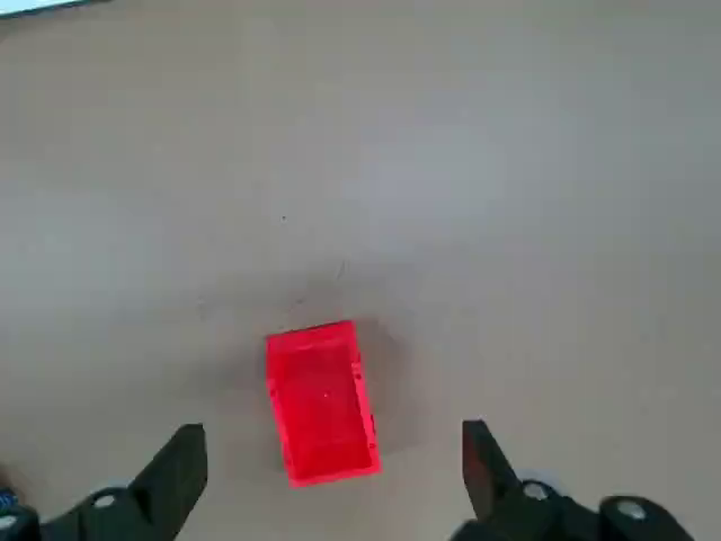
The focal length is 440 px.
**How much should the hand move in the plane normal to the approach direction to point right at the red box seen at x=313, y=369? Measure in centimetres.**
left: 5.7, down: 12.3

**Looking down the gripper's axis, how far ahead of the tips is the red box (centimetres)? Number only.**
41.4

